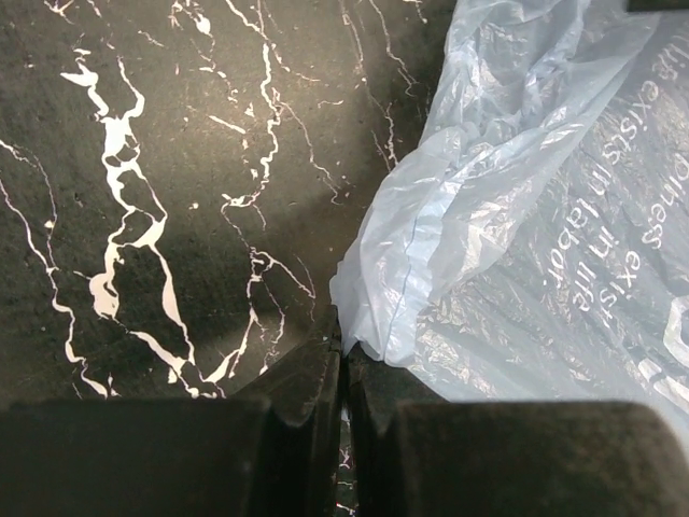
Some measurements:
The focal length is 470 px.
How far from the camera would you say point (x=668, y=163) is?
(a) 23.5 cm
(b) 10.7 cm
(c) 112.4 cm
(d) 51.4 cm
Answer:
(a) 23.5 cm
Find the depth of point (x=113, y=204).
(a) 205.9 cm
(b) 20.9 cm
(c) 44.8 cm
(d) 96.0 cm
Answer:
(b) 20.9 cm
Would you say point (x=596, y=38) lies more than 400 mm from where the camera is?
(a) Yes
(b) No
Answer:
(b) No
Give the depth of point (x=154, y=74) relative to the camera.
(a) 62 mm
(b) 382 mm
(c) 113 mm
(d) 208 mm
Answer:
(d) 208 mm
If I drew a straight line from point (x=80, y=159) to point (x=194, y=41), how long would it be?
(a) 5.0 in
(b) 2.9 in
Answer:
(b) 2.9 in
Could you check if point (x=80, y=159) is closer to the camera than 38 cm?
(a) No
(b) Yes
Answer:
(b) Yes
